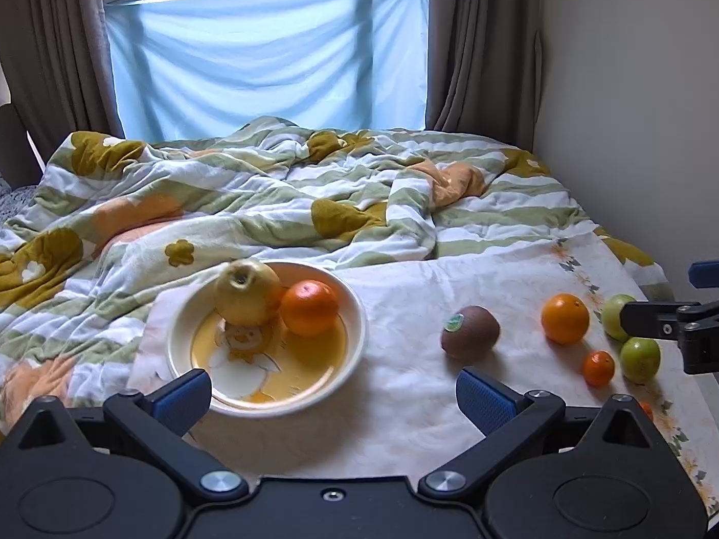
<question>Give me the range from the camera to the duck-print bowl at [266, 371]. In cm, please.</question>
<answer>Approx. 35.0 cm</answer>
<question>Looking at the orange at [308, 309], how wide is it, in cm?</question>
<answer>Approx. 5.6 cm</answer>
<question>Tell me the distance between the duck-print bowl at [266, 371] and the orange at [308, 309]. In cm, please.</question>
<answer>Approx. 7.1 cm</answer>
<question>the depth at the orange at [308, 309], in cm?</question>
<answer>Approx. 35.7 cm</answer>
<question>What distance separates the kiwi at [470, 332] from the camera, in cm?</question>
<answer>Approx. 34.1 cm</answer>
